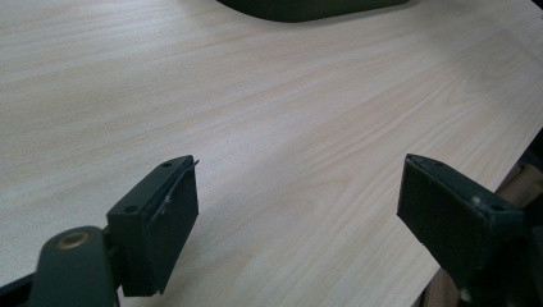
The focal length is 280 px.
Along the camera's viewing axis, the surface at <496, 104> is 27cm out.
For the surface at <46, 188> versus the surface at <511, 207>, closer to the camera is the surface at <511, 207>.
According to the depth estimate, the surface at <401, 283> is 15cm from the camera.
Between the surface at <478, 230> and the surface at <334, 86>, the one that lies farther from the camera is the surface at <334, 86>.
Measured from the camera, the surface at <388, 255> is 15cm away.
